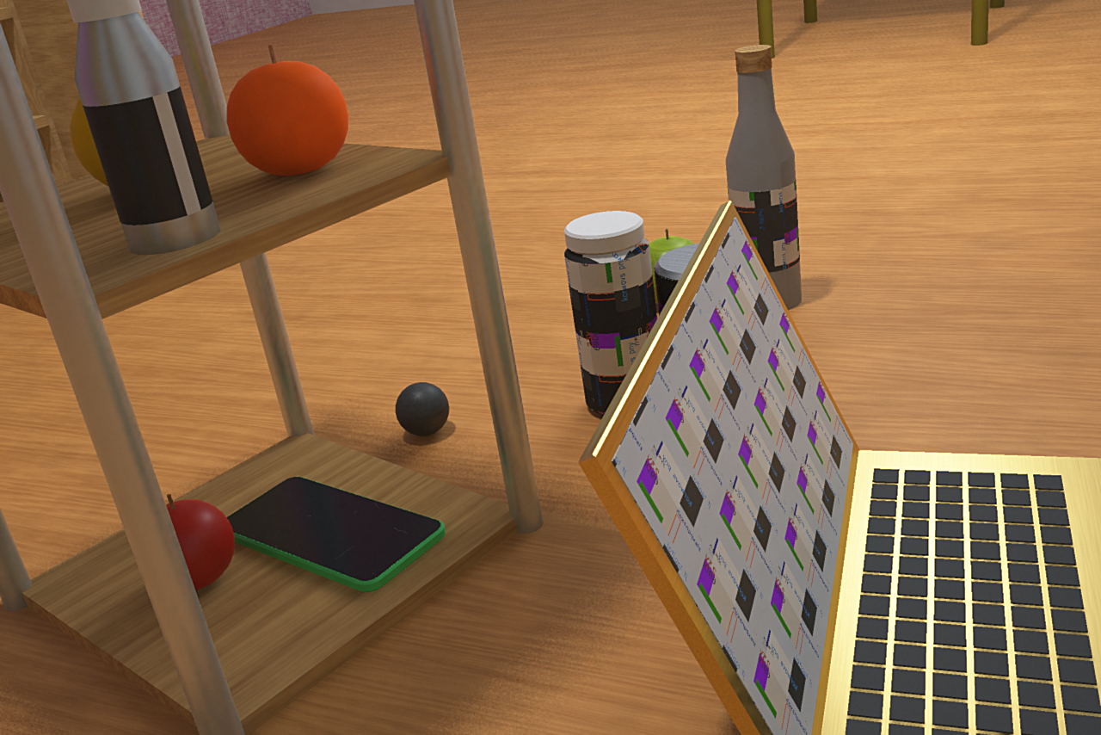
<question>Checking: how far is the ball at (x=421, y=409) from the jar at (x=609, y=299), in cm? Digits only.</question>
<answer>17.1</answer>
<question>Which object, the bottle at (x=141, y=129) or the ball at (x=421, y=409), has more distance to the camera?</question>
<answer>ball</answer>
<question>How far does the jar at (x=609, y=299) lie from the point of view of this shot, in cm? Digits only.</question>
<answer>79.7</answer>
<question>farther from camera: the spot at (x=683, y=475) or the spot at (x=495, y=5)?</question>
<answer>spot at (x=495, y=5)</answer>
